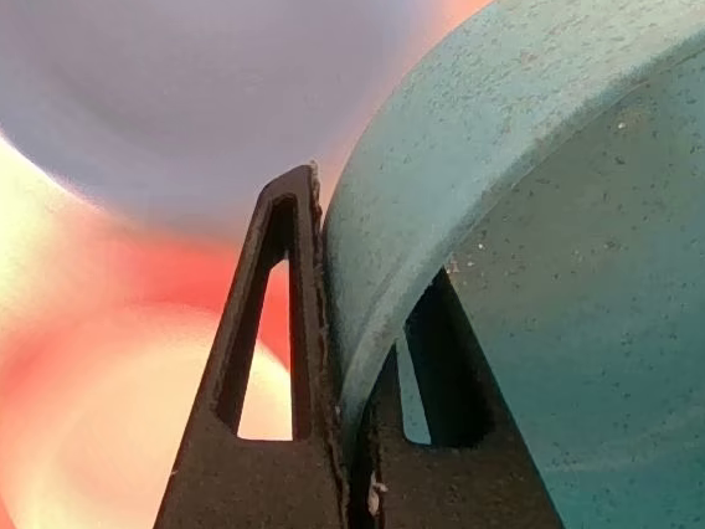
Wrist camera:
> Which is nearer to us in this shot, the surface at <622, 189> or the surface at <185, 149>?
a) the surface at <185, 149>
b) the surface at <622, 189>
b
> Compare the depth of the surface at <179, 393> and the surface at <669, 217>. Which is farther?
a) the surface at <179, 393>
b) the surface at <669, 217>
a
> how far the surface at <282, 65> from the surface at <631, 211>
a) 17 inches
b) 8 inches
b
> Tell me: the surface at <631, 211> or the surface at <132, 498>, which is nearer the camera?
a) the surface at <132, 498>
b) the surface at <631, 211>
b
